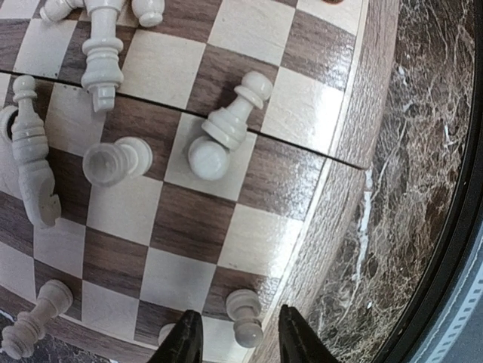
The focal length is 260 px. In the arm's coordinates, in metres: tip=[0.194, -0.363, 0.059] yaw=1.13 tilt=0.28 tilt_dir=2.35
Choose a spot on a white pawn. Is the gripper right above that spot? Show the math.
White pawn: at (244, 306)
Where the gripper would land: (241, 320)
Offset right in the picture ≈ 0.003 m
Offset up in the picture ≈ -0.001 m
Picture right, in the arm's axes = (cos(yaw), sin(yaw)) = (cos(1.13), sin(1.13)) = (0.427, 0.904)
Picture up, in the arm's axes = (-sin(yaw), cos(yaw)) = (-0.904, 0.427)
Move = offset right * picture right + offset up * picture up = 0.003 * (0.427, 0.904) + (-0.001) * (-0.904, 0.427) = (0.002, 0.002) m
New position = tip + move = (0.194, -0.363) + (0.002, 0.002) = (0.196, -0.361) m
Distance to move = sqrt(0.002^2 + 0.002^2) = 0.003 m
Lined up (within 0.02 m)? 0.003 < 0.02, so yes
